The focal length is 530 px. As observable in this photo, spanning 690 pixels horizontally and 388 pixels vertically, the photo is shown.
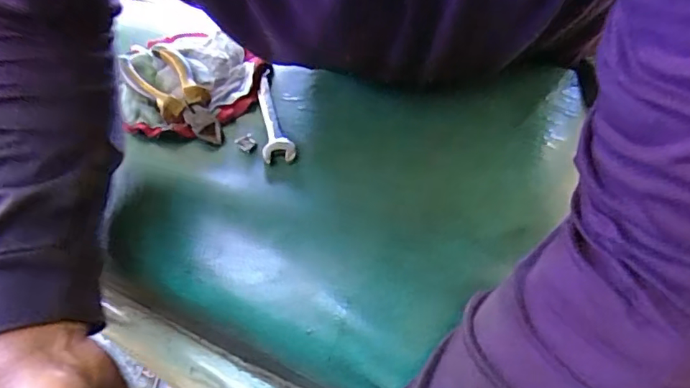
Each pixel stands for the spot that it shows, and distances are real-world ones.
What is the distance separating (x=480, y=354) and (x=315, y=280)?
0.379 ft

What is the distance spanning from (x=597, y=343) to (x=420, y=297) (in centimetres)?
11.5

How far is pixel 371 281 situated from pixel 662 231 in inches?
6.58

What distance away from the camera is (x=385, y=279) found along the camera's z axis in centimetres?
32.8

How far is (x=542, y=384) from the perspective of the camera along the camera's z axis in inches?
9.03

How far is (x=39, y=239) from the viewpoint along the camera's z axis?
12.09 inches

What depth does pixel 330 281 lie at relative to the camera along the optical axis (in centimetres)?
32.9

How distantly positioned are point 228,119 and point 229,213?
0.12 metres

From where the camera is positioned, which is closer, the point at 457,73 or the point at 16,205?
the point at 16,205

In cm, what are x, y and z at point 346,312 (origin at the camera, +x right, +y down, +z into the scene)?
(0.1, 7.1, 32.1)

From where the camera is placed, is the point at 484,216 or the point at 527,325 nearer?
the point at 527,325

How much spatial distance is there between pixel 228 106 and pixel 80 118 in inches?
5.84

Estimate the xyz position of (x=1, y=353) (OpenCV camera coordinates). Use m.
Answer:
(-0.183, 0.085, 0.283)

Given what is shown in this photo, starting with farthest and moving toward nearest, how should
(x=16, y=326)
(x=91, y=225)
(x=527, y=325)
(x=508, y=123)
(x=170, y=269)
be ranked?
(x=508, y=123) → (x=170, y=269) → (x=91, y=225) → (x=16, y=326) → (x=527, y=325)

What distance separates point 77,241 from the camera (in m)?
0.32

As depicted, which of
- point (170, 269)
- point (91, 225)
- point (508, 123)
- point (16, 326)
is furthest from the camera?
point (508, 123)

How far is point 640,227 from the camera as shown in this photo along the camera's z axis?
213 millimetres

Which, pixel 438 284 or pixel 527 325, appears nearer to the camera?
pixel 527 325

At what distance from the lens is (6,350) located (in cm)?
28.5

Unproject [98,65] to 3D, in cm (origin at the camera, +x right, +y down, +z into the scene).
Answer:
(-16.8, -8.8, 36.3)

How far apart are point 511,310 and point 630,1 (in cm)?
14.3

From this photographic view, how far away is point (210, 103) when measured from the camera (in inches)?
18.69

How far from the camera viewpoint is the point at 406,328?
0.31 m
